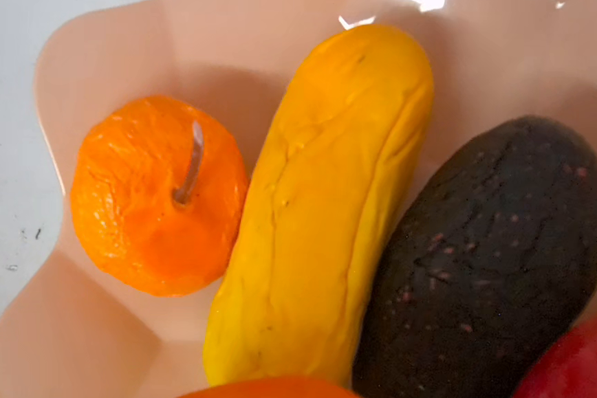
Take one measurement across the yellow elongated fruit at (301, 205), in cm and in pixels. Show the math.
Actual size: about 4.1 cm
Endpoints: (248, 189), (389, 233)
Size in pixels = sqrt((389 - 248)^2 + (233 - 189)^2) = 148 px
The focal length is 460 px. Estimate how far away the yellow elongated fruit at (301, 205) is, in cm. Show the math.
Distance from the camera = focal length * actual size / size in pixels = 460 * 4.1 / 148 = 12.7 cm
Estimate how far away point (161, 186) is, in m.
0.14
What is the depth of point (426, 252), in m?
0.12
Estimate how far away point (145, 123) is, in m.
0.14
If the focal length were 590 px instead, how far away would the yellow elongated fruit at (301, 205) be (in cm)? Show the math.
Distance from the camera = focal length * actual size / size in pixels = 590 * 4.1 / 148 = 16.3 cm
